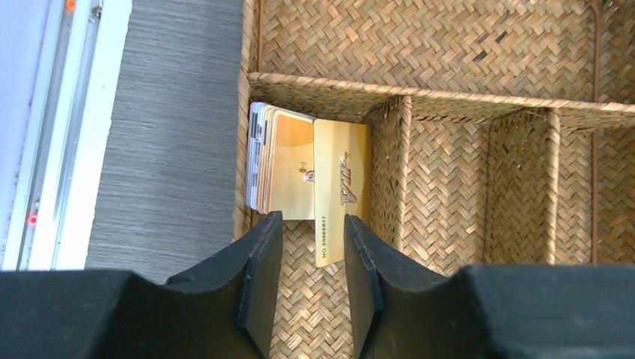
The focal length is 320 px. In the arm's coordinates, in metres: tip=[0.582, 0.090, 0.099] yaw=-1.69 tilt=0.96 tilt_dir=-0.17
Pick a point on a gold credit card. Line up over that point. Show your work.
Gold credit card: at (340, 137)
Where the gripper would land: (307, 218)
Error right in the image ≈ 0.019 m
Error up in the image ≈ 0.046 m
Image right, in the arm's axes = (cos(yaw), sin(yaw)) = (cos(-1.69), sin(-1.69)) = (-0.119, -0.993)
Image up, in the arm's axes = (-sin(yaw), cos(yaw)) = (0.993, -0.119)
Move = error right · image right + error up · image up = 0.019 · (-0.119, -0.993) + 0.046 · (0.993, -0.119) = (0.043, -0.024) m
New position = tip + move = (0.582, 0.090) + (0.043, -0.024) = (0.625, 0.066) m
Distance to move = √(0.043² + (-0.024)²) = 0.049 m
Lined up already (within 0.02 m)? 0.049 ≥ 0.02, so no
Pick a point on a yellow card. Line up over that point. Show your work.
Yellow card: at (290, 185)
Where the gripper would land: (307, 218)
Error right in the image ≈ -0.010 m
Error up in the image ≈ 0.017 m
Image right, in the arm's axes = (cos(yaw), sin(yaw)) = (cos(-1.69), sin(-1.69)) = (-0.119, -0.993)
Image up, in the arm's axes = (-sin(yaw), cos(yaw)) = (0.993, -0.119)
Move = error right · image right + error up · image up = -0.010 · (-0.119, -0.993) + 0.017 · (0.993, -0.119) = (0.018, 0.008) m
New position = tip + move = (0.582, 0.090) + (0.018, 0.008) = (0.600, 0.098) m
Distance to move = √(0.018² + 0.008²) = 0.01970 m
Lined up already (within 0.02 m)? 0.01970 < 0.02, so yes
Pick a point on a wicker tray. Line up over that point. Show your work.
Wicker tray: at (481, 156)
Where the gripper would land: (307, 218)
Error right in the image ≈ 0.126 m
Error up in the image ≈ 0.042 m
Image right, in the arm's axes = (cos(yaw), sin(yaw)) = (cos(-1.69), sin(-1.69)) = (-0.119, -0.993)
Image up, in the arm's axes = (-sin(yaw), cos(yaw)) = (0.993, -0.119)
Move = error right · image right + error up · image up = 0.126 · (-0.119, -0.993) + 0.042 · (0.993, -0.119) = (0.027, -0.130) m
New position = tip + move = (0.582, 0.090) + (0.027, -0.130) = (0.609, -0.040) m
Distance to move = √(0.027² + (-0.130)²) = 0.133 m
Lined up already (within 0.02 m)? 0.133 ≥ 0.02, so no
